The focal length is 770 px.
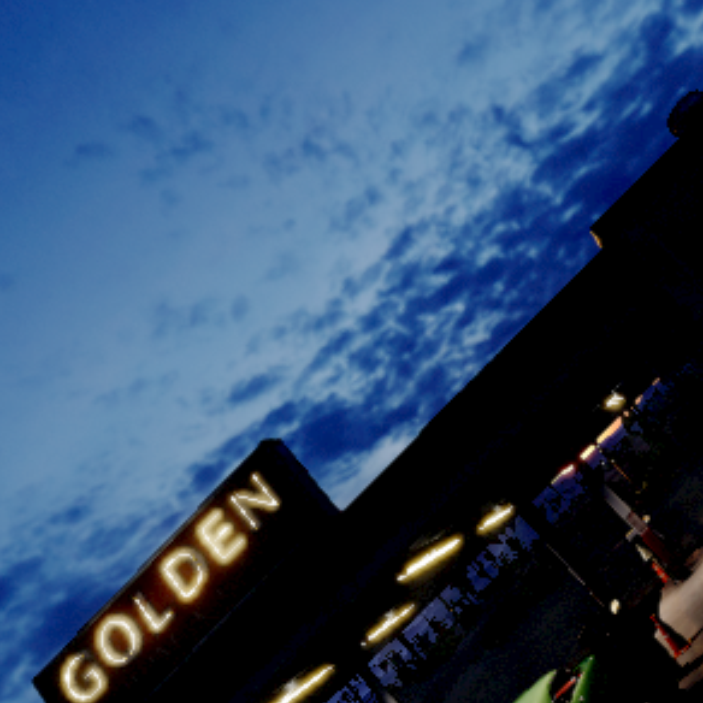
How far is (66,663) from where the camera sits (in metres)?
13.3

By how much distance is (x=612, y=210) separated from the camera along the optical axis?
317 inches

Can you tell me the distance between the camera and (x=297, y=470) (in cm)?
1205

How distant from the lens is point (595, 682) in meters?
12.7

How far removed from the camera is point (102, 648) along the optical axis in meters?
13.1

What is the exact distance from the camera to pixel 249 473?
12202 millimetres

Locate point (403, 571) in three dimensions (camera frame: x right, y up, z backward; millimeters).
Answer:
(905, -3345, -12062)

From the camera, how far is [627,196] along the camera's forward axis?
7.98 m

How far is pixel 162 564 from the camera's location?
41.7ft

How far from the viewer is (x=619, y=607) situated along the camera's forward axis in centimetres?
1143
